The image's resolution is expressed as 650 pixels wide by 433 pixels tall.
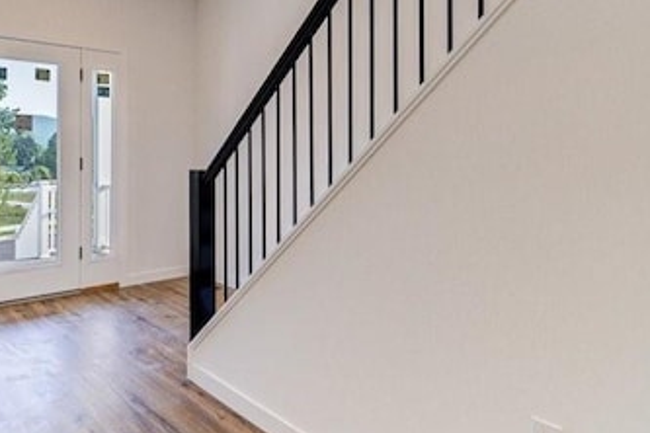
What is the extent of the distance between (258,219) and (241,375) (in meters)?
1.70

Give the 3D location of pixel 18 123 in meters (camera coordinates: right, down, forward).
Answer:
(-2.27, -0.68, 3.42)

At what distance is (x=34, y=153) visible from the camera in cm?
353

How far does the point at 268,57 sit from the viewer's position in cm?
368

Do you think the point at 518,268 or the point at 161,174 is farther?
the point at 161,174

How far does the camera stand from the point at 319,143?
334 centimetres

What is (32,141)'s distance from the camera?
3.50 m

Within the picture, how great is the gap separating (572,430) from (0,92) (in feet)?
12.4

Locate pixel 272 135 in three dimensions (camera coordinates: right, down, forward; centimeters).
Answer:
(-40, -60, 365)

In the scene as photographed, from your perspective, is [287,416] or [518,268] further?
[287,416]

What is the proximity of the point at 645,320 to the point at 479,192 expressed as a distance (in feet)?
1.51

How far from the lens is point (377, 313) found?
71.0 inches

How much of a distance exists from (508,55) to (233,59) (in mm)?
3033

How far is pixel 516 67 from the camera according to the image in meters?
1.40

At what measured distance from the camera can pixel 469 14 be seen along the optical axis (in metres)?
2.40

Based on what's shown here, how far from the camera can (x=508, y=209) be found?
1.46m

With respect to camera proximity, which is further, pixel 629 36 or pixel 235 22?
pixel 235 22

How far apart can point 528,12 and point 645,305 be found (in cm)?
75

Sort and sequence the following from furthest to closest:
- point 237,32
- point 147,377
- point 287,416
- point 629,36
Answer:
point 237,32, point 147,377, point 287,416, point 629,36

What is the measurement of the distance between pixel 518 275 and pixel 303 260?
829mm

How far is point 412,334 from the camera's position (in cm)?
172

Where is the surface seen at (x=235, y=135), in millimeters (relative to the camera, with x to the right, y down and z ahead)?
(-426, -384, 2303)

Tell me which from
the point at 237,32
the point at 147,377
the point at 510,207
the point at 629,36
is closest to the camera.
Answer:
the point at 629,36
